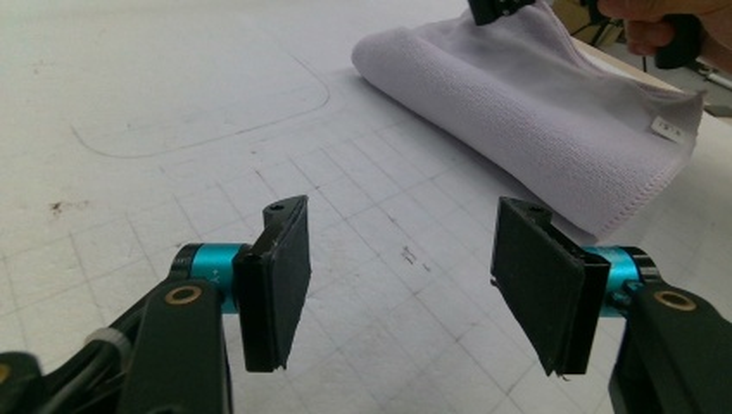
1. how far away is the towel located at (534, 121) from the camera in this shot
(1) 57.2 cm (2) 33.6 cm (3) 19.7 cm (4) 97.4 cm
(3) 19.7 cm
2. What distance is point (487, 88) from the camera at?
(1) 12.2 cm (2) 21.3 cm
(2) 21.3 cm
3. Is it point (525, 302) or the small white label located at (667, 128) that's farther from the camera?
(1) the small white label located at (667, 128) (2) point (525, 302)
(1) the small white label located at (667, 128)
